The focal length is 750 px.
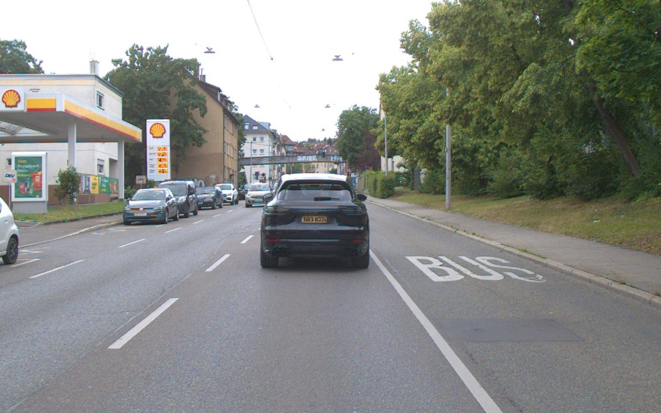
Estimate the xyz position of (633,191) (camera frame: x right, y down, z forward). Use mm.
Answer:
(9236, -422, 22800)

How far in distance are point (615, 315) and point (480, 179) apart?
37955 millimetres

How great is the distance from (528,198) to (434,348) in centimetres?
2732

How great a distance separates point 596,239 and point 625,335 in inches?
398

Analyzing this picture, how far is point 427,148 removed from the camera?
4180cm

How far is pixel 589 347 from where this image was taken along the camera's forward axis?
23.4ft

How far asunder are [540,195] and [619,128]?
8049 mm

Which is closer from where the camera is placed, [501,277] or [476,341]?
[476,341]

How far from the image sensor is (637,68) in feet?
47.9

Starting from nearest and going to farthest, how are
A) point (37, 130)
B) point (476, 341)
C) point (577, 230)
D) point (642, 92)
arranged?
point (476, 341)
point (642, 92)
point (577, 230)
point (37, 130)

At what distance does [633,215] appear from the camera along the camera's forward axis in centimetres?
2004

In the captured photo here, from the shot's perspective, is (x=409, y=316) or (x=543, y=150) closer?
(x=409, y=316)

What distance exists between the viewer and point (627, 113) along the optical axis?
76.0 feet

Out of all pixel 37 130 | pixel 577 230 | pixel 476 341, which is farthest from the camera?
pixel 37 130

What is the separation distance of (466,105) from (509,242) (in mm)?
12288

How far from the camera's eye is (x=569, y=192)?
2699cm

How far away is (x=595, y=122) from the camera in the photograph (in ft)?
77.0

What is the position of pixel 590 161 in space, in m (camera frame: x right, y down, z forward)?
(9.30, -1.55, 26.74)

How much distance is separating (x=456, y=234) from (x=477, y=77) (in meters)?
9.44

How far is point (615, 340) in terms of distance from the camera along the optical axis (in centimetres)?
744

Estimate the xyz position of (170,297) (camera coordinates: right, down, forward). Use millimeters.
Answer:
(-2156, 1169, 10207)

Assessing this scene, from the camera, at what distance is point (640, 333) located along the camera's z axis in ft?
25.5

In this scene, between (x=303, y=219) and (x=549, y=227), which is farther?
(x=549, y=227)
